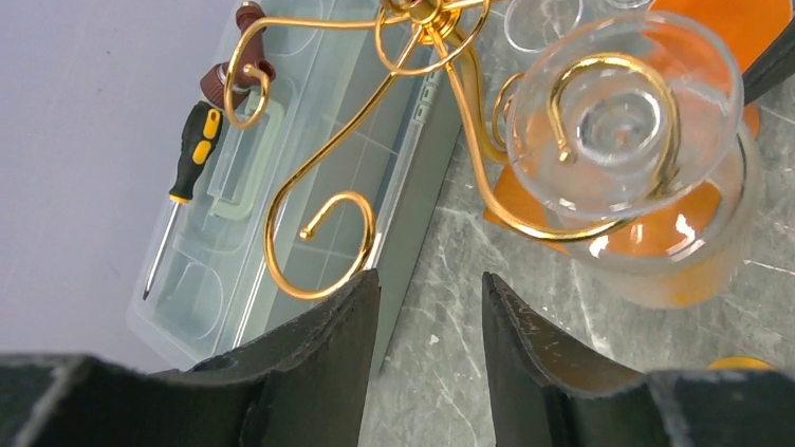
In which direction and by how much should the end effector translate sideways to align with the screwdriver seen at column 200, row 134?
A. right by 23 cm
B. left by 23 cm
B

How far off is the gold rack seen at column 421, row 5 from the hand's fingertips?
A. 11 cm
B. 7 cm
A

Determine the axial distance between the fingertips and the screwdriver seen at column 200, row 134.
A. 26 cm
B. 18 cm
A

